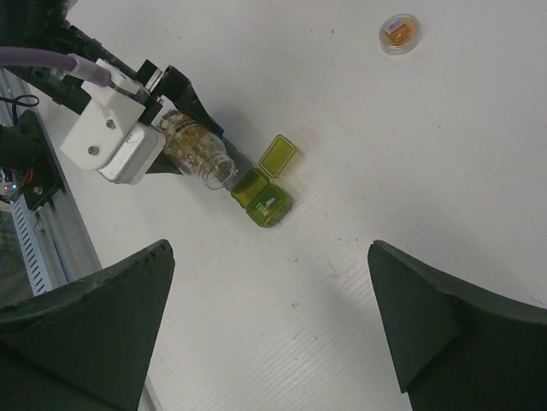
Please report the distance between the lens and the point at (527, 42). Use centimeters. Roughly 30 centimeters.
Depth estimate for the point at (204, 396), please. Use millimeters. Its depth is about 336 millimeters.
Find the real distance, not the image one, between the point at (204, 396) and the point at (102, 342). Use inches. It comes to 12 inches.
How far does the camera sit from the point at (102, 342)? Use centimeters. The camera is 9 centimeters from the point at (102, 342).
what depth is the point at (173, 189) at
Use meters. Roughly 0.42 meters.
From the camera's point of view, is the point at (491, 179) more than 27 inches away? no
